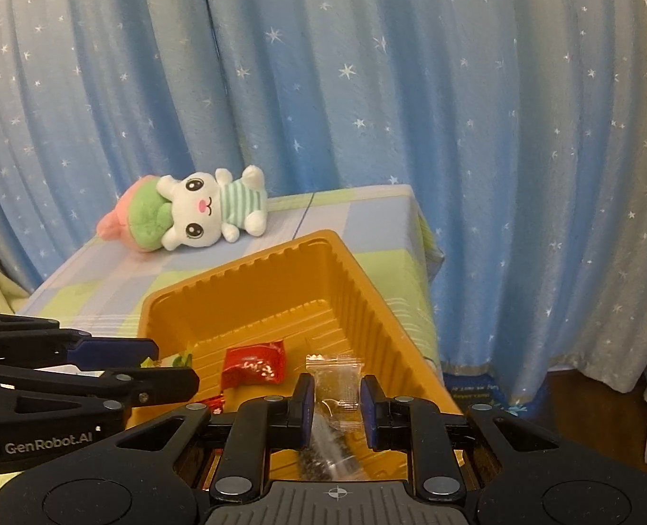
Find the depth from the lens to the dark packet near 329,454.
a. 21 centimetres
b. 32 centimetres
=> a. 21 centimetres
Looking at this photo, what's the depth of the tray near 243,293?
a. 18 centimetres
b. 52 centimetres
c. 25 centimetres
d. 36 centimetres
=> d. 36 centimetres
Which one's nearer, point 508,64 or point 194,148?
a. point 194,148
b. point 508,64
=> b. point 508,64
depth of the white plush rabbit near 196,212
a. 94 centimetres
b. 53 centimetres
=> b. 53 centimetres
